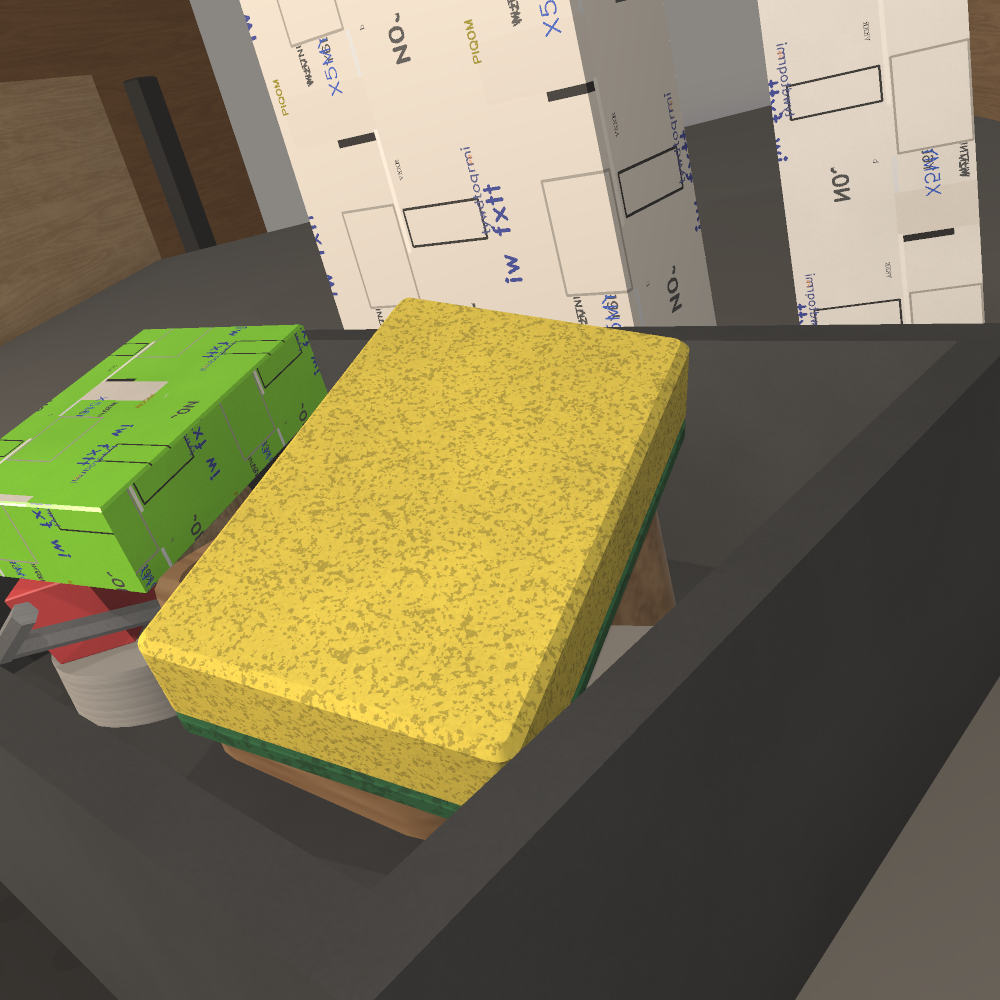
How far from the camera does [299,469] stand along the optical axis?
20.2cm

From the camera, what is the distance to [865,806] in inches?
7.25

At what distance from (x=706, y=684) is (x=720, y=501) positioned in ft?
0.509

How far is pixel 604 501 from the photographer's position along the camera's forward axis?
7.40 inches

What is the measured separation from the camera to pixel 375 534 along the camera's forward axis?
0.615 ft

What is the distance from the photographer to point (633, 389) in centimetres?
21.0

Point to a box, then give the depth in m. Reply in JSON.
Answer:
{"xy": [149, 452], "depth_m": 0.271}

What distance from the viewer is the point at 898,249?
33.1 cm

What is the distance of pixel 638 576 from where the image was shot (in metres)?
0.257

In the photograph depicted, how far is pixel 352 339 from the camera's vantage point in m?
0.372

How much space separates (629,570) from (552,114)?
0.684 ft

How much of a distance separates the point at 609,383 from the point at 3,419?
69.1 cm

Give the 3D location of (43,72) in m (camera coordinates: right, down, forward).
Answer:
(-1.802, -1.688, 3.956)

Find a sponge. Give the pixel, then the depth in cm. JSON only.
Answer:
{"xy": [430, 553], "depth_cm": 18.3}

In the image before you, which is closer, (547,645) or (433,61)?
(547,645)

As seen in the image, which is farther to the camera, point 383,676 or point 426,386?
point 426,386

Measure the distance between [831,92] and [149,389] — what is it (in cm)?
23.2

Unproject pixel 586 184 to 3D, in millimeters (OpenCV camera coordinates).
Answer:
(31, -112, 357)
